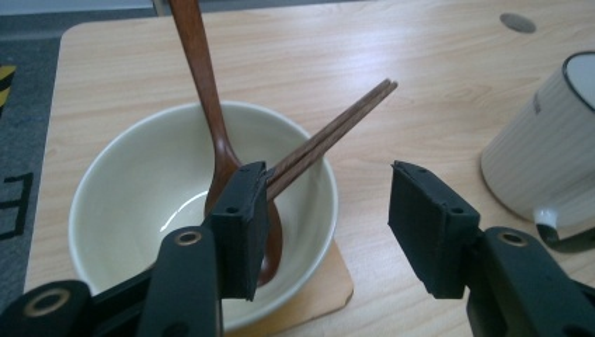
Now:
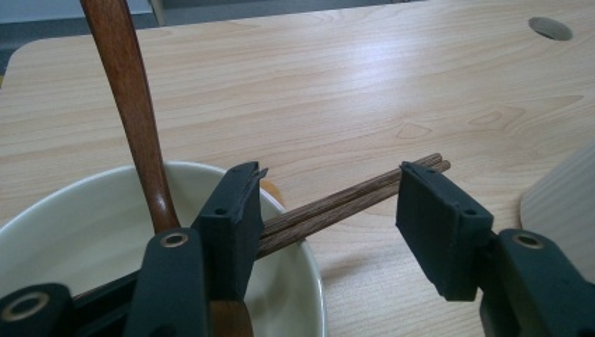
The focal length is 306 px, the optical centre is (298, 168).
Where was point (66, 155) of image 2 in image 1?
[119, 113]
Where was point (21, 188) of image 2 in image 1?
[88, 137]
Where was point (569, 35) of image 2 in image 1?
[533, 29]
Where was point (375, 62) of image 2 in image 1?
[368, 47]
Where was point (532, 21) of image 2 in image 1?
[503, 16]
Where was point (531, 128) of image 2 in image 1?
[495, 101]
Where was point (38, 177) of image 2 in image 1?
[99, 130]
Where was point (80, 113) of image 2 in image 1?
[126, 82]
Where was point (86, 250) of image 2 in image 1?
[160, 166]
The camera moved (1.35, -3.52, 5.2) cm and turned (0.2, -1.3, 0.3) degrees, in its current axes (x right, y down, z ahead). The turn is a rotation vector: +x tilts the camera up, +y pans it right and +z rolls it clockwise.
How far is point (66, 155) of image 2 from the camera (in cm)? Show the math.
In image 1: (119, 113)
Lens distortion: small
Corrected for the turn = (119, 113) rotated by (-0.2, 1.3, -0.3) degrees = (128, 116)
Shift in x = 128 − 66 = 62 px
Pixels from centre = 128 − 298 = -170 px
Depth = (focal length × move right − pixels from centre × move ahead) ÷ shift = (306 × 1.35 − (-170) × 5.2) ÷ 62 = (413.1 − (-884)) ÷ 62 = 1297.1 ÷ 62 = 20.9 cm
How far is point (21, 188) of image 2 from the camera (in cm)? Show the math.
In image 1: (88, 137)
Lens distortion: small
Corrected for the turn = (88, 137) rotated by (-0.2, 1.3, -0.3) degrees = (98, 140)
Shift in x = 98 − 21 = 77 px
Pixels from centre = 98 − 298 = -200 px
Depth = (focal length × move right − pixels from centre × move ahead) ÷ shift = (306 × 1.35 − (-200) × 5.2) ÷ 77 = (413.1 − (-1040)) ÷ 77 = 1453.1 ÷ 77 = 18.9 cm
